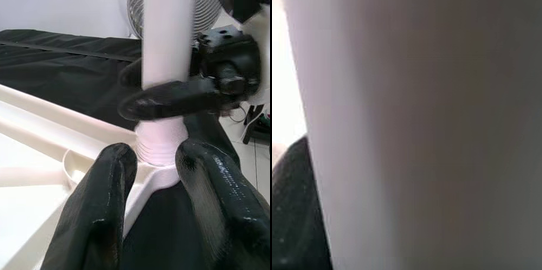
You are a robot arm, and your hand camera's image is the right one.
- camera depth of the leg @ (502,64): 5.0 centimetres
- line length the spot at pixel (290,224) to the leg @ (502,64): 3.4 centimetres
- measured depth of the spot at pixel (290,224): 6.3 centimetres
